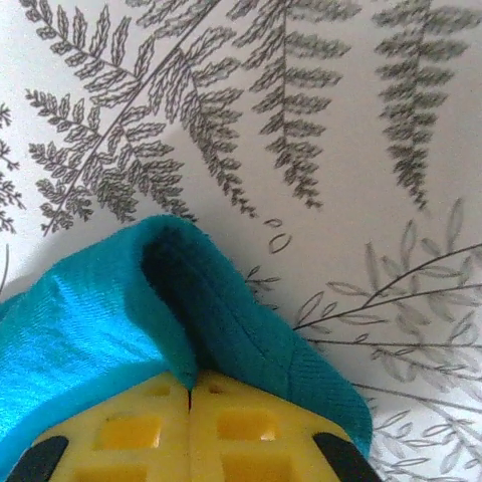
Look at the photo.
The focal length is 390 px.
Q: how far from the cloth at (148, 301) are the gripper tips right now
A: Approx. 27 mm
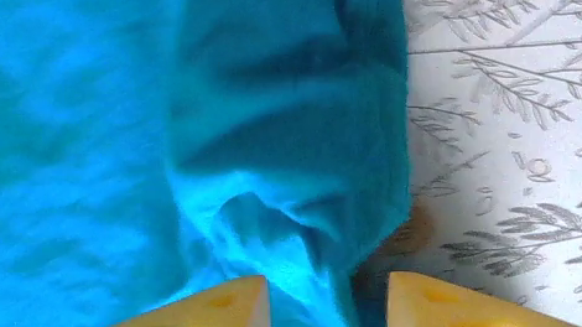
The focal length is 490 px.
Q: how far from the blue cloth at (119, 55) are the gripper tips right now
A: Approx. 166 mm
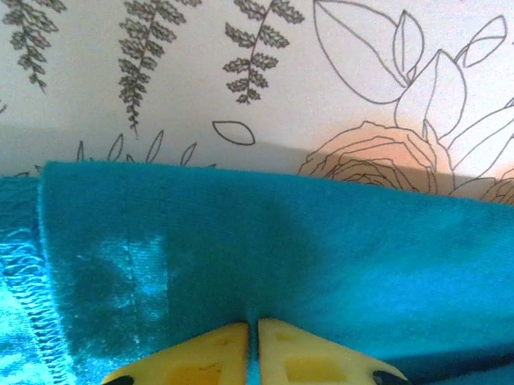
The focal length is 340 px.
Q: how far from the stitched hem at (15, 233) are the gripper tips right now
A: Approx. 62 mm
